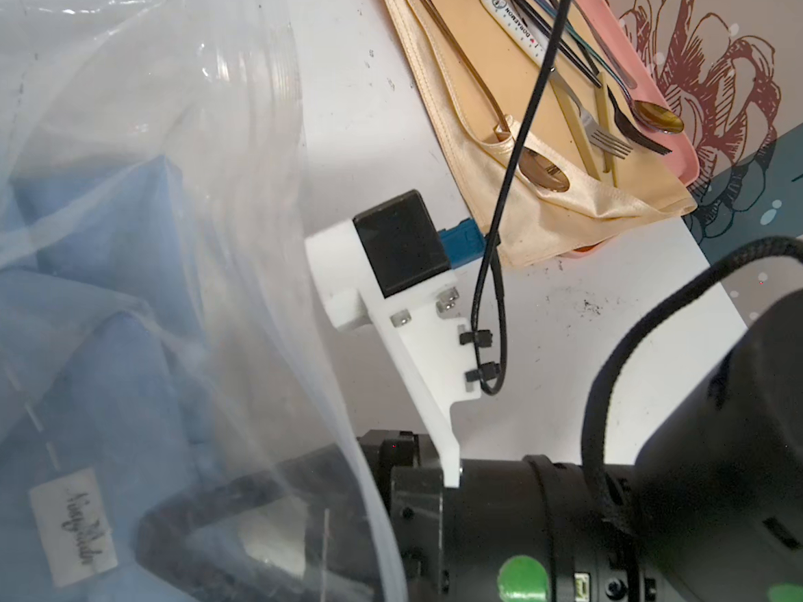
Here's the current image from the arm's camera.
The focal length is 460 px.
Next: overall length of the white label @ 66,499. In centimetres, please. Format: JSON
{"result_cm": 3.2}
